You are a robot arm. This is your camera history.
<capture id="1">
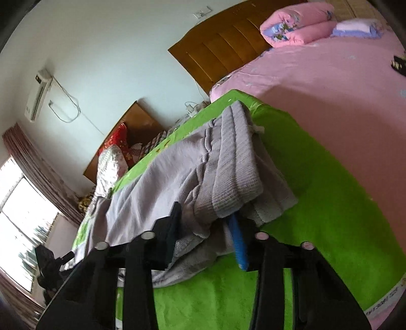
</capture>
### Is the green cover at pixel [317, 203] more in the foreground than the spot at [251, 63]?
Yes

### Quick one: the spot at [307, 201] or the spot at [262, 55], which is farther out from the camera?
spot at [262, 55]

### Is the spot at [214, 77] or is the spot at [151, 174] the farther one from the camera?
spot at [214, 77]

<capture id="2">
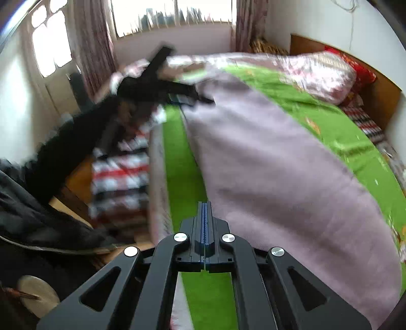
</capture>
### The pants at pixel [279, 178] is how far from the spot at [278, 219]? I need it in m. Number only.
0.044

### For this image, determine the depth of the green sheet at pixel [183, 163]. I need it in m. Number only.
0.222

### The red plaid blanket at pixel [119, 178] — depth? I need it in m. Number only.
0.428

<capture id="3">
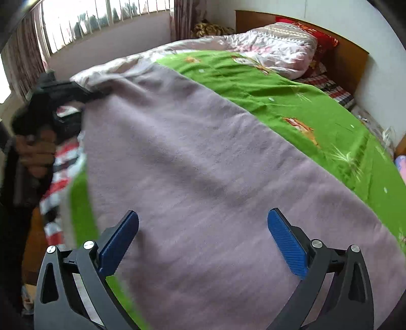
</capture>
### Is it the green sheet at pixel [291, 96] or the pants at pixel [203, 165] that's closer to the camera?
pants

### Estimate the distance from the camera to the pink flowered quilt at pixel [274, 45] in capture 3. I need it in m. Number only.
0.768

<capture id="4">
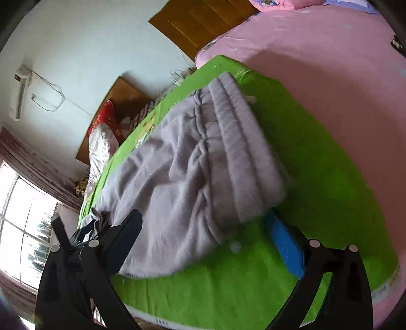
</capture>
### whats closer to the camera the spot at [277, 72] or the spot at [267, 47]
spot at [277, 72]

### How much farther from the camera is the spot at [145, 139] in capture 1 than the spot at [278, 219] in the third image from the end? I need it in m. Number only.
1.625

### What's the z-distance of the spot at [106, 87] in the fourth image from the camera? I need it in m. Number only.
1.350

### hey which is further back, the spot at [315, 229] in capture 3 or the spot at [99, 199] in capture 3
spot at [99, 199] in capture 3

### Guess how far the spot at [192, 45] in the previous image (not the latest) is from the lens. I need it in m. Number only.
0.855

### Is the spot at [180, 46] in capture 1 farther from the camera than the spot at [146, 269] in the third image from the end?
Yes

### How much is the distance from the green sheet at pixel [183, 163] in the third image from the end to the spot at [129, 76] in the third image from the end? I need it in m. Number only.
0.149

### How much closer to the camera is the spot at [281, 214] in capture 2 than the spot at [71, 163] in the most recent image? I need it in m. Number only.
1.881

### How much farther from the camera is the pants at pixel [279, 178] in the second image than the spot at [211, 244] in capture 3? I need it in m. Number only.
0.048

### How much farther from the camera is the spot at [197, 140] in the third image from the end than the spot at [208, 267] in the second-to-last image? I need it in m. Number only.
0.132

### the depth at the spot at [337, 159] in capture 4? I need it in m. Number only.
0.105

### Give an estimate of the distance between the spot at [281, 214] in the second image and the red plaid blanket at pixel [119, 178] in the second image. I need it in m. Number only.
0.440

